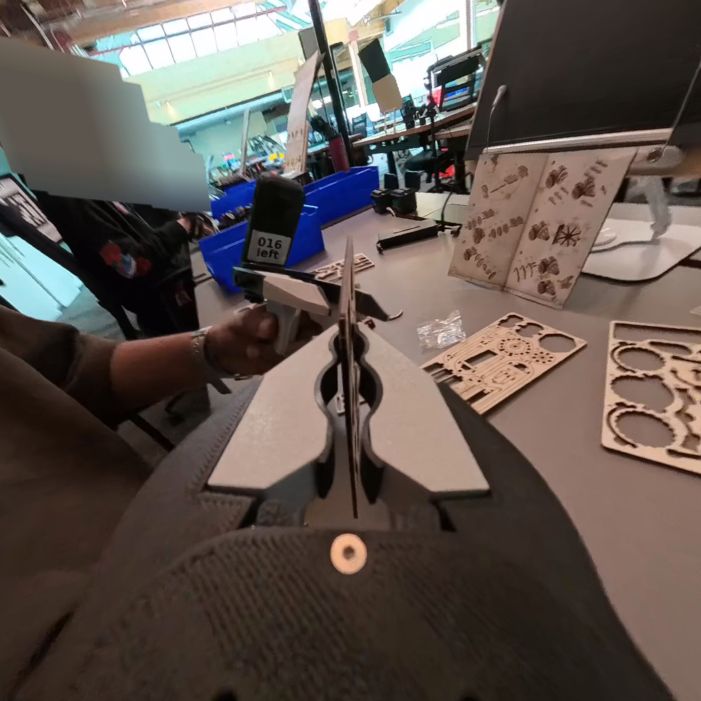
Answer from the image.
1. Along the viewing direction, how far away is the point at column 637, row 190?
about 80.0 cm
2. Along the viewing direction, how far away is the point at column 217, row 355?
about 30.7 cm
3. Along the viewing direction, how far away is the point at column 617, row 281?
about 36.6 cm
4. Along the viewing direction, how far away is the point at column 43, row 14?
about 380.9 cm
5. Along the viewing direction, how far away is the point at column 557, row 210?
about 34.4 cm
